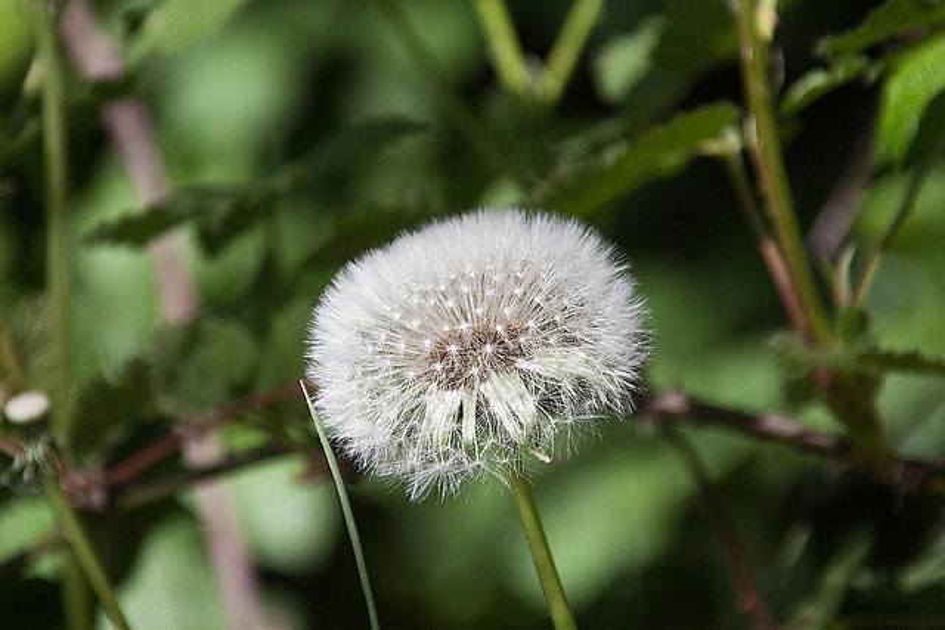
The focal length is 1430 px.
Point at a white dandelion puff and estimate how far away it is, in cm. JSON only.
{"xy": [476, 345], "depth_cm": 18.8}
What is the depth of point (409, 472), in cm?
18.5
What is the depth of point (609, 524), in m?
0.298
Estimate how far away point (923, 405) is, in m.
0.281
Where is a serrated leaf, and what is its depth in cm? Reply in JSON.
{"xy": [635, 161], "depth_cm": 21.7}
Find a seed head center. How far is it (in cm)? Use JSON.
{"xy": [473, 354], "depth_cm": 18.7}
